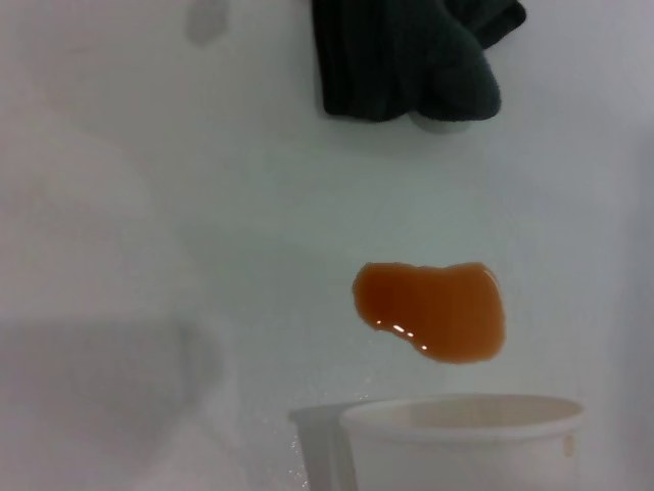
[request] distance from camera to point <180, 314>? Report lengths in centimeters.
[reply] 21.8 cm.
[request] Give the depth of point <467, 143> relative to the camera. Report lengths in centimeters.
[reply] 26.5 cm.
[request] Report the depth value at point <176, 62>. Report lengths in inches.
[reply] 9.6 in.
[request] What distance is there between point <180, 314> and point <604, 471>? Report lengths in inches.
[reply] 6.7 in.
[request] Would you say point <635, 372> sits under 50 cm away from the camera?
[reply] Yep.
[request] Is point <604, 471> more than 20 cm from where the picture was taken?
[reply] Yep.
